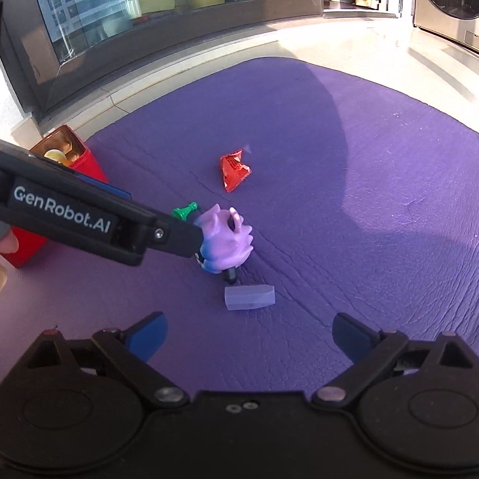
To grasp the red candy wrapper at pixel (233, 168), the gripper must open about 0.030 m.
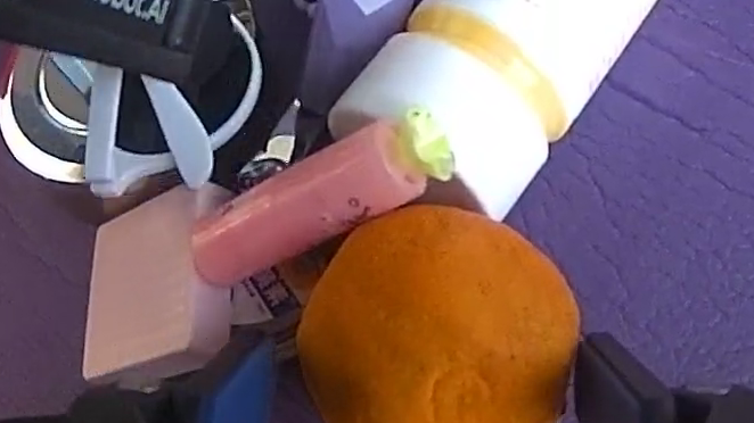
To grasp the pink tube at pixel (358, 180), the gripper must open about 0.016 m.
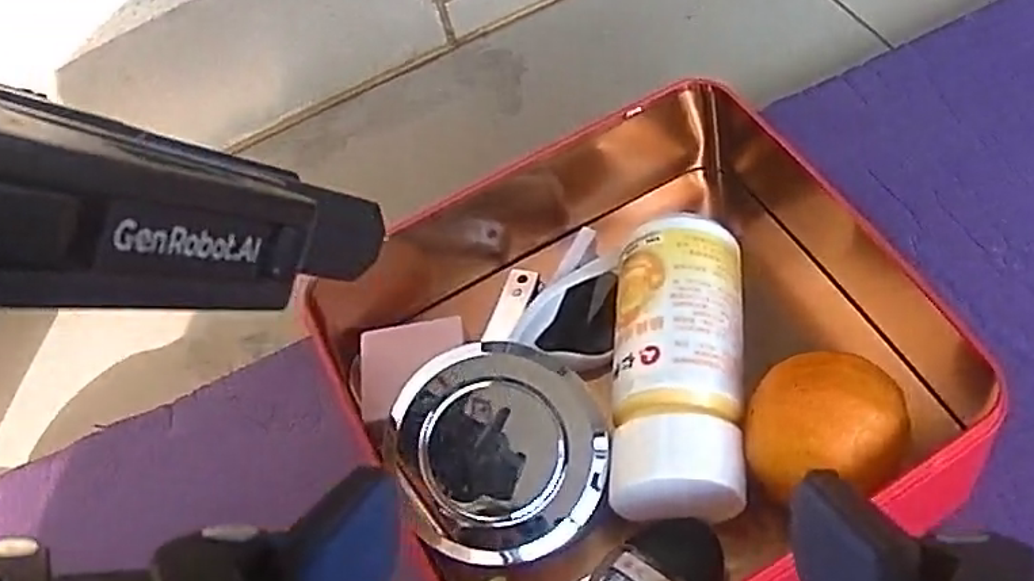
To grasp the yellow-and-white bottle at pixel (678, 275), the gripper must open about 0.043 m.
